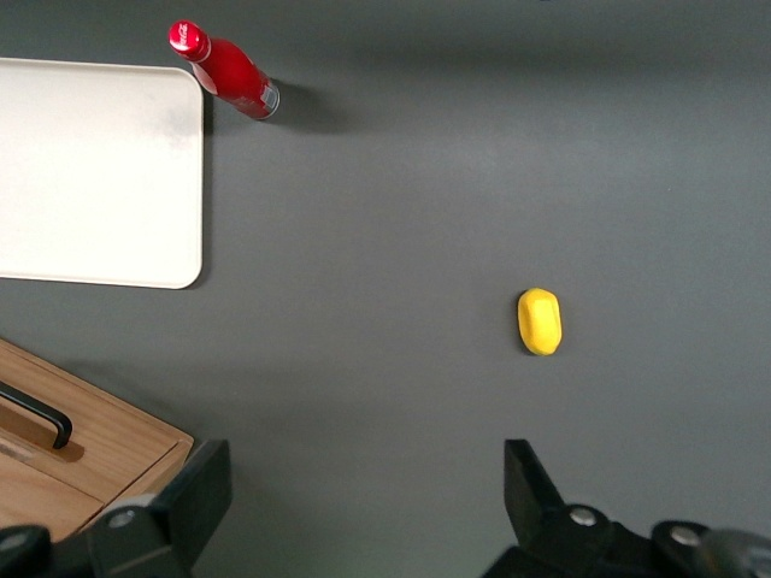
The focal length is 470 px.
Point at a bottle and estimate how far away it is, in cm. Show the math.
Pixel: (223, 69)
Edges: (204, 87), (241, 50)
Apparent span = sqrt((241 - 204)^2 + (87 - 50)^2) = 52 px
Real span: about 5.1 cm
Distance from the camera = focal length * real span / apparent span = 470 * 5.1 / 52 = 46.1 cm
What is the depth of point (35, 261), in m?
0.583
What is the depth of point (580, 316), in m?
0.584
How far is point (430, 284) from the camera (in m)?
0.581
